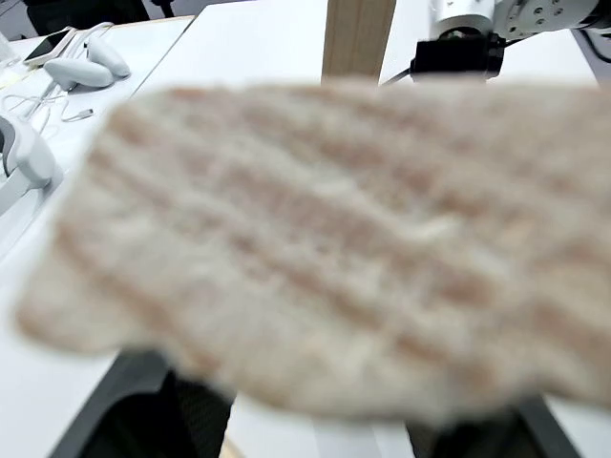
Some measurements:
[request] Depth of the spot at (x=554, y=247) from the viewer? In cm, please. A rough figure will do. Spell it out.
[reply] Six centimetres
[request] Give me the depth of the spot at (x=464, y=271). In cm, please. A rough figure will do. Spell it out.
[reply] Six centimetres
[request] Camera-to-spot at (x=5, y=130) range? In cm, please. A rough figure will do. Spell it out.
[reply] Thirty-four centimetres
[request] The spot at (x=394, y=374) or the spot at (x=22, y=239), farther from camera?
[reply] The spot at (x=22, y=239)
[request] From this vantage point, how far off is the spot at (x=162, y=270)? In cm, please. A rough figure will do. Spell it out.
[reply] Six centimetres
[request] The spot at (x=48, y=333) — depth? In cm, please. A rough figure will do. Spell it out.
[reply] Six centimetres
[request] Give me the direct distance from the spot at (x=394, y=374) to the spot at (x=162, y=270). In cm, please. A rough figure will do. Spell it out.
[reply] Five centimetres
